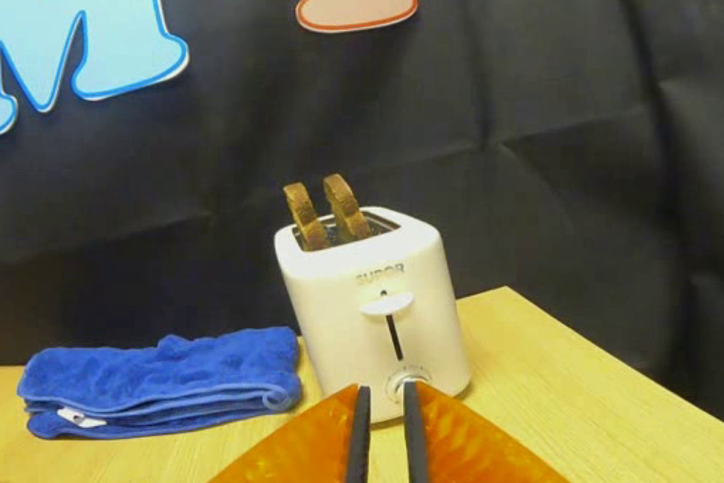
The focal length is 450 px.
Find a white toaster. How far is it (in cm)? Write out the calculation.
Position in the image: (369, 284)
Opposite edges: (301, 332), (452, 293)
Apparent size = sqrt((452 - 301)**2 + (332 - 293)**2) = 156 px
Actual size ~ 11.5 cm
Depth = focal length * actual size / apparent size = 450 * 11.5 / 156 = 33.2 cm
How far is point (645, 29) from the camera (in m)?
0.430
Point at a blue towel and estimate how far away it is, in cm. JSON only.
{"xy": [186, 384], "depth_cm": 37.0}
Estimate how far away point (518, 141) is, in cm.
55.8
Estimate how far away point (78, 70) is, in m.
0.431
